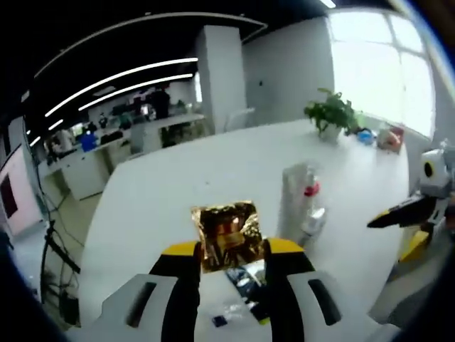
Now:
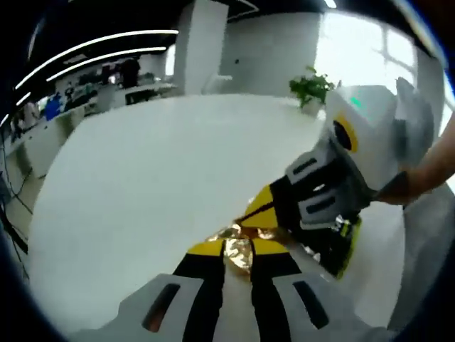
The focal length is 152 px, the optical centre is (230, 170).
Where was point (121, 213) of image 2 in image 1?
[149, 259]
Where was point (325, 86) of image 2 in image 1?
[340, 108]
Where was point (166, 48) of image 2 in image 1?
[192, 75]
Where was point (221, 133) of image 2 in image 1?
[224, 194]
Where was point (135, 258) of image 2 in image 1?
hidden
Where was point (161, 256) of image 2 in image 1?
hidden
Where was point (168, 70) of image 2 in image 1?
[197, 96]
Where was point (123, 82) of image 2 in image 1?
[154, 113]
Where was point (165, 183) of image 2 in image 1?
[176, 243]
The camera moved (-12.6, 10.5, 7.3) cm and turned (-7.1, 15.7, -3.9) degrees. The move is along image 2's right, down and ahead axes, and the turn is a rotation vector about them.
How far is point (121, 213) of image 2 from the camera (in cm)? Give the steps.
Same point in image 1: (149, 259)
Lens distortion: too large to triangulate
Depth ≈ 15.4 cm
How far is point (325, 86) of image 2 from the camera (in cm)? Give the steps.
Same point in image 1: (340, 108)
Lens distortion: too large to triangulate
Depth ≈ 71.9 cm
